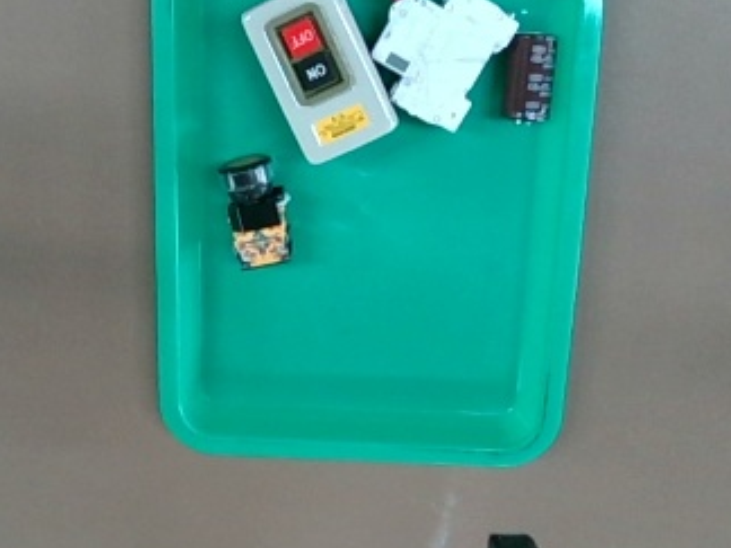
- Estimate the real-world distance between point (705,361) and point (567,43).
- 23.5 cm
- What's the distance between point (668,64) and point (560,39)?
- 7.2 cm
- How far away from the viewer does point (668,64) sit?
- 54.3 cm
- Need depth of point (445,7) from the camera.
- 49.7 cm
- Estimate the distance between the camera and point (560,39).
- 52.6 cm
- What's the range from the camera to point (386,517)?
- 63.6 cm
